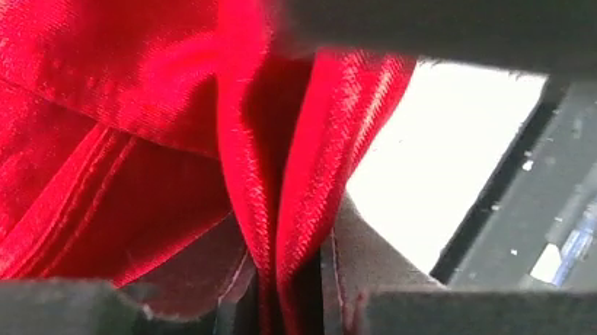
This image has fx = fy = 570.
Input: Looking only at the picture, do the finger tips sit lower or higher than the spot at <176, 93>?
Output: The finger tips are lower in the picture.
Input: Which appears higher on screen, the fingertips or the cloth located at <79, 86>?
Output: In the camera image, the cloth located at <79, 86> appears higher than the fingertips.
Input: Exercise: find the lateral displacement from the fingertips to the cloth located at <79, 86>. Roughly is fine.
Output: Should be 4 cm to the left.
